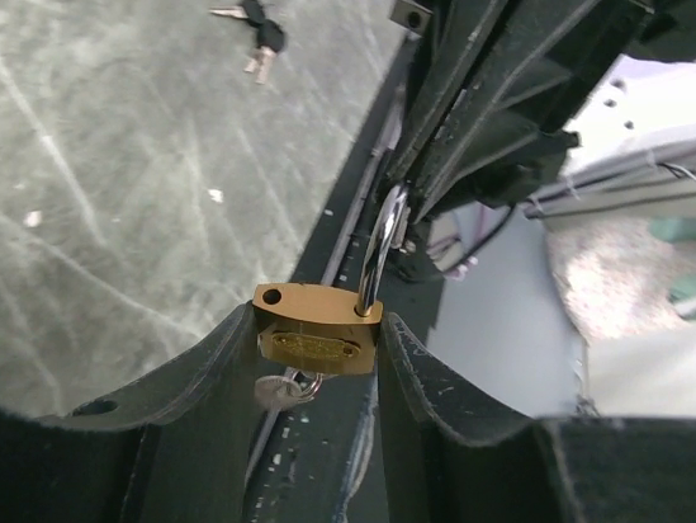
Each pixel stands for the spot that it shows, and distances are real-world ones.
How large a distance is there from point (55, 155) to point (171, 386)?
19.4 cm

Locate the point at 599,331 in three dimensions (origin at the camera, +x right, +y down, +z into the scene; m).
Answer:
(0.412, 0.116, 0.815)

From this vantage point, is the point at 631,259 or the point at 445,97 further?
the point at 631,259

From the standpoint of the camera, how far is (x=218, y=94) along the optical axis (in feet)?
1.071

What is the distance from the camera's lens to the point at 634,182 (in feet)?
2.358

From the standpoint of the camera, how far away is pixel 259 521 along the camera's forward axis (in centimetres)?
26.4

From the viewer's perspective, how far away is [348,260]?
1.274 feet

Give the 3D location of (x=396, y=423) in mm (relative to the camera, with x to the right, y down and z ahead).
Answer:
(9, 29, 90)

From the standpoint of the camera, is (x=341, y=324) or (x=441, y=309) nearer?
(x=341, y=324)

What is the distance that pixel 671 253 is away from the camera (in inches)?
28.97

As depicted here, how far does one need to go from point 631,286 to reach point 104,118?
30.30 inches

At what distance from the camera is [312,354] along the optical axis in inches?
5.77

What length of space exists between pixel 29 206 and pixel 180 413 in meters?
0.190

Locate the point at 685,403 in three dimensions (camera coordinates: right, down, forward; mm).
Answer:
(825, 346, 1210)

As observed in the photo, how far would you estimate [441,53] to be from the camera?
128mm

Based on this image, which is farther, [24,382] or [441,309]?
[441,309]

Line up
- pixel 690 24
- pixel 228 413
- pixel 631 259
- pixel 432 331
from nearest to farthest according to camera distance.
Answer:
pixel 228 413 → pixel 690 24 → pixel 432 331 → pixel 631 259

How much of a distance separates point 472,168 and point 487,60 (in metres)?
0.039

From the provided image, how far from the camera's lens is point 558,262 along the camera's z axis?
0.791m

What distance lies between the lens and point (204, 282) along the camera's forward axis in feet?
0.916

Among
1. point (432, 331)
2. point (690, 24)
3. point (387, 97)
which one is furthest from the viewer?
point (387, 97)

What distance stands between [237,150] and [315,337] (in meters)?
0.218

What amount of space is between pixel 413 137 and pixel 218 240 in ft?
0.628
